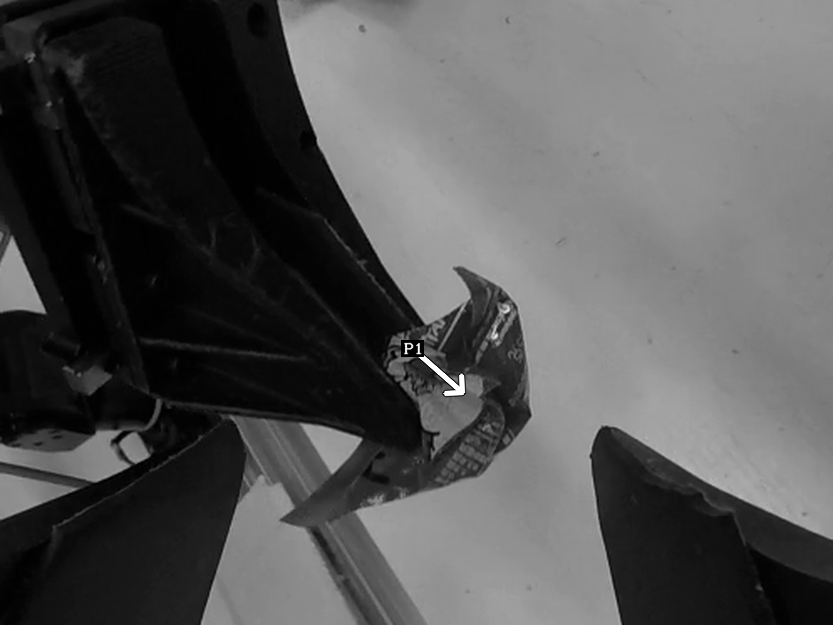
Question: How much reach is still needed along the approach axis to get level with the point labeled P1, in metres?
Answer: 0.022 meters.

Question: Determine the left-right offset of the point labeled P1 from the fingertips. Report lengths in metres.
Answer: 0.011 meters to the right.

